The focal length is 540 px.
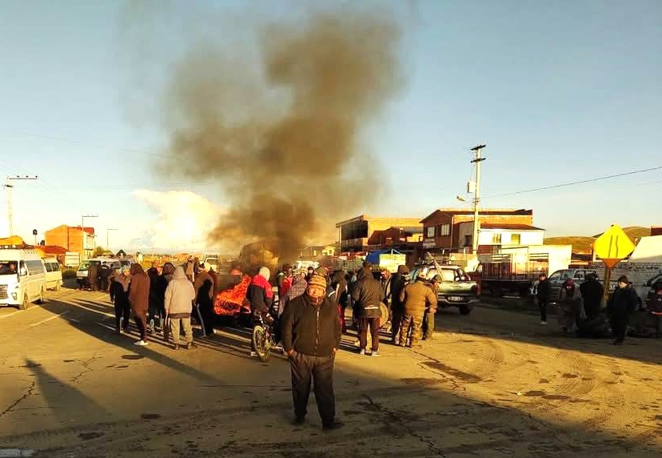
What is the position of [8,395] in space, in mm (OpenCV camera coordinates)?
(-3794, 1951, 6367)

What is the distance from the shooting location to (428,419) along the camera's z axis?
5.58 metres

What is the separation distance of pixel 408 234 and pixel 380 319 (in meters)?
58.5

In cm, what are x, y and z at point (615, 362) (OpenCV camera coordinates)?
(480, 225, 914)

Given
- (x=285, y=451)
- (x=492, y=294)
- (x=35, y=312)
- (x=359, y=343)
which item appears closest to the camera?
(x=285, y=451)

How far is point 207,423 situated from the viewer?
536 cm

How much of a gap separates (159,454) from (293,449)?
110 centimetres

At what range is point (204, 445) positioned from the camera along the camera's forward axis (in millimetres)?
4711

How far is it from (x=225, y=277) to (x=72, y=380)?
7852 millimetres

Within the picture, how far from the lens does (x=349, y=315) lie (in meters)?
16.9

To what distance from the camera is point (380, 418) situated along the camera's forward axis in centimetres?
562

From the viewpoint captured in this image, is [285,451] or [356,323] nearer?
[285,451]

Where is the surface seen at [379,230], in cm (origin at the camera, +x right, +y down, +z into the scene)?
(649, 16, 7262)

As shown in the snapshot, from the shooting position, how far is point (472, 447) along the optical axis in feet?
15.6

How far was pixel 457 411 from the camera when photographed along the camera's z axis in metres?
5.92

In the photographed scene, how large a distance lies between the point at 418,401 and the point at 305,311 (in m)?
2.04

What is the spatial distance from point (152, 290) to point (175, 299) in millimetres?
2553

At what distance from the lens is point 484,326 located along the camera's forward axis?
14594 mm

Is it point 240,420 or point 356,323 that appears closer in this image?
point 240,420

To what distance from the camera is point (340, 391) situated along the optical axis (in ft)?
22.3

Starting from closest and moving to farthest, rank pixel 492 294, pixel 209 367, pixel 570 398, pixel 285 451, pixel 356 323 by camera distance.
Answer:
1. pixel 285 451
2. pixel 570 398
3. pixel 209 367
4. pixel 356 323
5. pixel 492 294

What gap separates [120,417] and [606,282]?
12497 millimetres

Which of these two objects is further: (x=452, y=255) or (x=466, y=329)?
(x=452, y=255)
